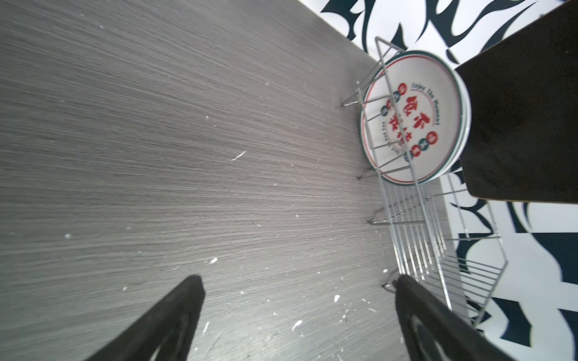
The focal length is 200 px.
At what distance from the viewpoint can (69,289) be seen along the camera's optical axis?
153mm

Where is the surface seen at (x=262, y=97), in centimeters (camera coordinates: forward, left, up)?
(30.2, 5.0, 10.6)

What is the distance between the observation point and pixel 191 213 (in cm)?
21.2

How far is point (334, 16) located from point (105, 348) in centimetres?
59.9

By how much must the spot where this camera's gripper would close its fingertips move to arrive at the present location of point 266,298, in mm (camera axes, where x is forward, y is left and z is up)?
(147, 35, -90)

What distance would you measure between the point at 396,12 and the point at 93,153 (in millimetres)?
624

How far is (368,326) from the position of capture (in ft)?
1.07

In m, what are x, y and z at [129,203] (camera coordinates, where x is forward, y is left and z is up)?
(0.184, 0.153, -0.026)

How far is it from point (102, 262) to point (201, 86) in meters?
0.19

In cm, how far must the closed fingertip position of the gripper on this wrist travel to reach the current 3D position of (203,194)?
16.7

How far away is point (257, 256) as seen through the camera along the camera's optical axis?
245 mm

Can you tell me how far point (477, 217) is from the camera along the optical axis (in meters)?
0.62

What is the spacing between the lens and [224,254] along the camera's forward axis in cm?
22.3

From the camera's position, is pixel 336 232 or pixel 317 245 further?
pixel 336 232

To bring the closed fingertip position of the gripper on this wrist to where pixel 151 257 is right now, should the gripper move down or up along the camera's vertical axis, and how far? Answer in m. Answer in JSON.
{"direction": "down", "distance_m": 0.022}

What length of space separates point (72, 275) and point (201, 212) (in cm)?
10.0

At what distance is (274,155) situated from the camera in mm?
291

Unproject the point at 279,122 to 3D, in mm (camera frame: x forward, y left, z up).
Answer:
(310, 25, 72)

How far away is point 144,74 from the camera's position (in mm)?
214

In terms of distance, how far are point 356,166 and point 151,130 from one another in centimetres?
33.4

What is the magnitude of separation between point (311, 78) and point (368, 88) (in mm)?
112

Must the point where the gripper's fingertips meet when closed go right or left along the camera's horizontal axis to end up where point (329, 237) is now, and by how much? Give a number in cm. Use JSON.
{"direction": "right", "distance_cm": 5.3}

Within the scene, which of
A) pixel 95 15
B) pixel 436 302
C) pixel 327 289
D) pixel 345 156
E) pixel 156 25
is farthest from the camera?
pixel 345 156

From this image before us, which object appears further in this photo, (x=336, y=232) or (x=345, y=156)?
(x=345, y=156)

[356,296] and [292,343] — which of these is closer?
[292,343]

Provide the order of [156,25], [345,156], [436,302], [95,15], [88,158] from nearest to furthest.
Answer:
[436,302] < [88,158] < [95,15] < [156,25] < [345,156]

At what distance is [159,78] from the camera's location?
22.2 cm
